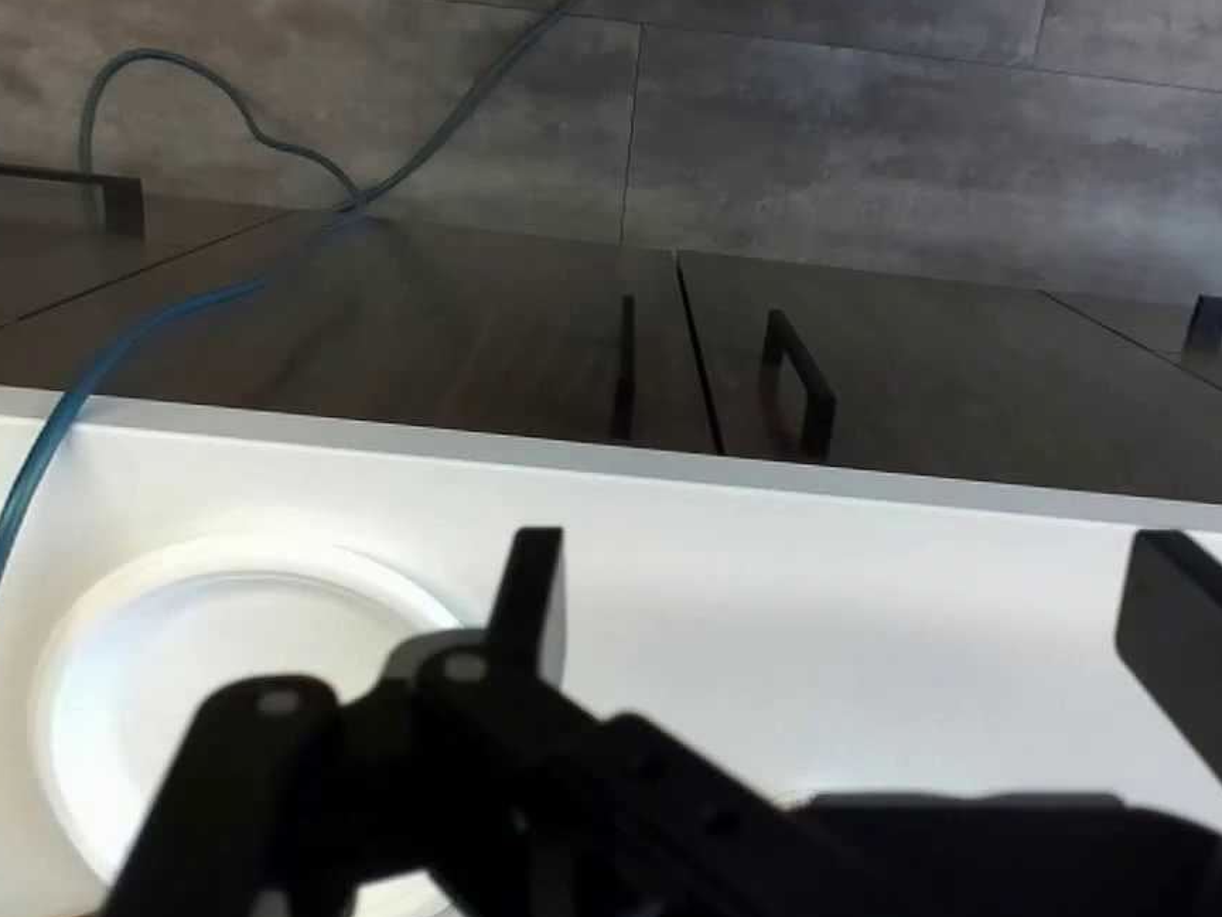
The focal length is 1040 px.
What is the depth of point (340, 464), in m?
0.452
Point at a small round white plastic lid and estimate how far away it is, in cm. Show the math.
Location: (225, 610)
Opposite edges: (40, 779), (347, 552)
Apparent size = √((347 - 40)² + (779 - 552)²) = 382 px
Real size ≈ 17.6 cm
Distance = focal length · real size / apparent size = 1040 · 17.6 / 382 = 47.9 cm
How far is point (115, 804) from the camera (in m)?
0.491
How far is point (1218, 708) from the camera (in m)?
0.133
